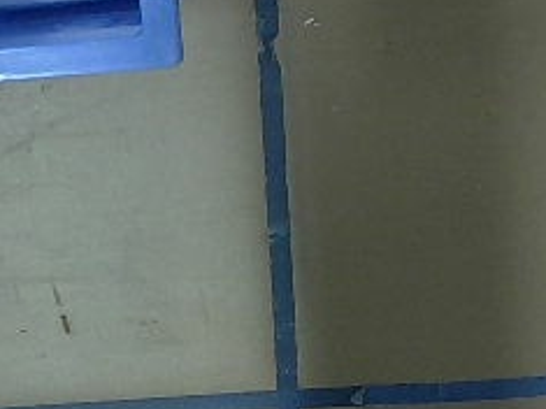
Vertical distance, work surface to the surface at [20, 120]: 0.0 centimeters.
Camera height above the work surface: 47.5 centimeters.
